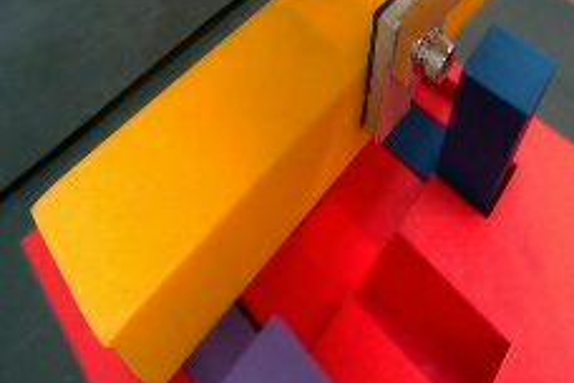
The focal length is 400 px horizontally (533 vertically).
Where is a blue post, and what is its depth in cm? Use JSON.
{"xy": [492, 119], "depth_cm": 16.6}
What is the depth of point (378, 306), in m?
0.23
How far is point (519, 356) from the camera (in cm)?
16.6
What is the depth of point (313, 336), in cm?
18.2
